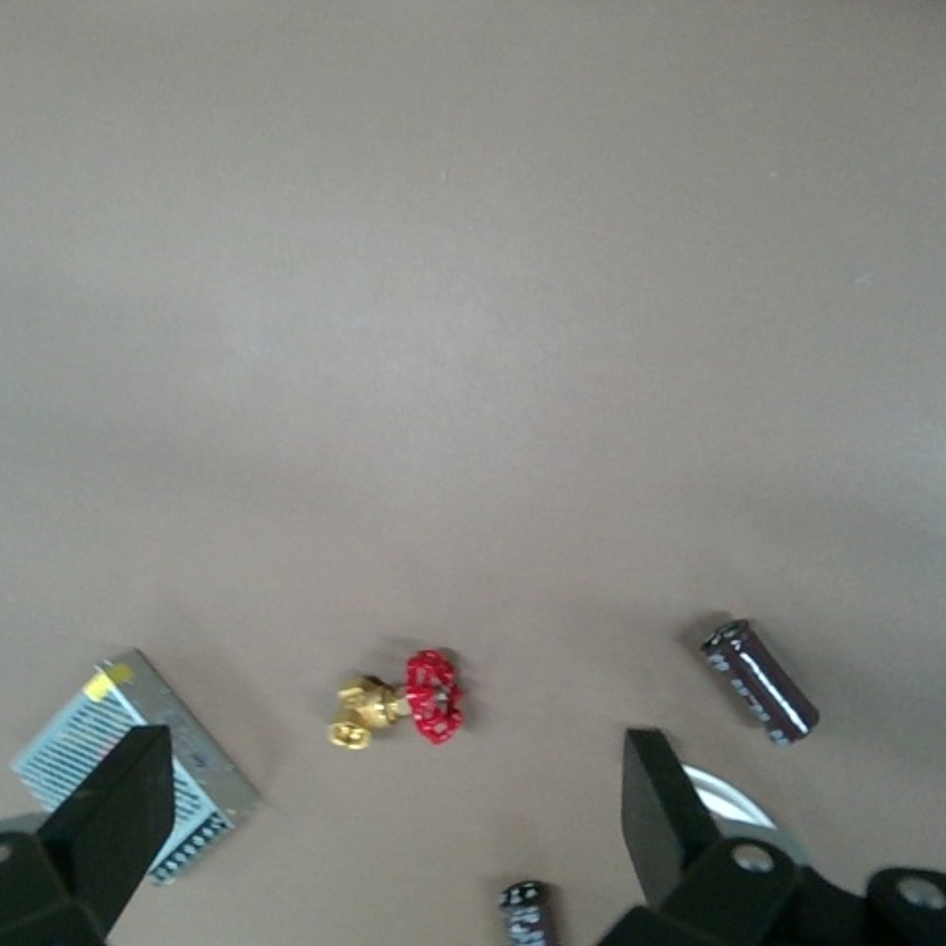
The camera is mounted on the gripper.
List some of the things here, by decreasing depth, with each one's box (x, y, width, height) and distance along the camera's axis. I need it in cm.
- metal power supply: [12, 650, 246, 235]; 46.3 cm
- brass valve: [329, 676, 83, 73]; 43.7 cm
- black cylindrical capacitor: [702, 619, 118, 126]; 39.3 cm

